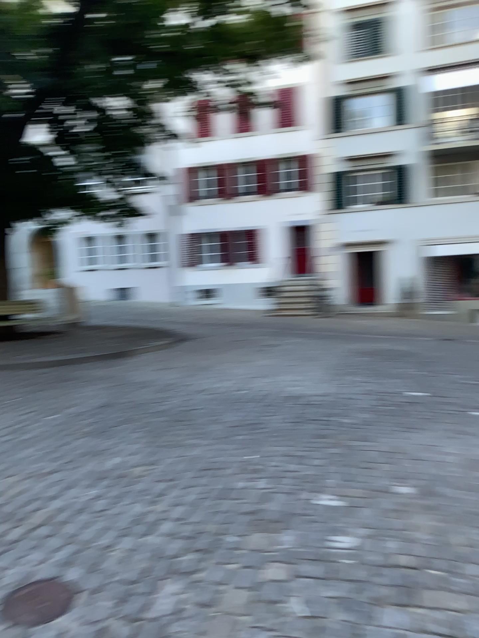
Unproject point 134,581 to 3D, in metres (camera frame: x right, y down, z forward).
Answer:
(-0.45, 1.16, 2.27)

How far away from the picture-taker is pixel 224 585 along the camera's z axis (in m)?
2.23

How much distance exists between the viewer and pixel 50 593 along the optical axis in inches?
86.5

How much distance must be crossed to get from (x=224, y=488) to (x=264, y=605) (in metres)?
1.14

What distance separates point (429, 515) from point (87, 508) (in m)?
1.88

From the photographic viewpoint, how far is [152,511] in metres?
2.93

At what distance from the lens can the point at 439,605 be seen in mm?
2080

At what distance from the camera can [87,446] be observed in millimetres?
4070

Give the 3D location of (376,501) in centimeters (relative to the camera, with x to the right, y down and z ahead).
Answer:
(79, 108, 302)

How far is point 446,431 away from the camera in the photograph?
14.3 ft

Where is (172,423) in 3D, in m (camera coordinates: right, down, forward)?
(-0.59, 0.99, 4.66)

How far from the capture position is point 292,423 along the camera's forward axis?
181 inches

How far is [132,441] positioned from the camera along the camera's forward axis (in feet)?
13.7

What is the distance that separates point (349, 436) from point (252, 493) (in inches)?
53.1

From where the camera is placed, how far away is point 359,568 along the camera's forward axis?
2334 mm
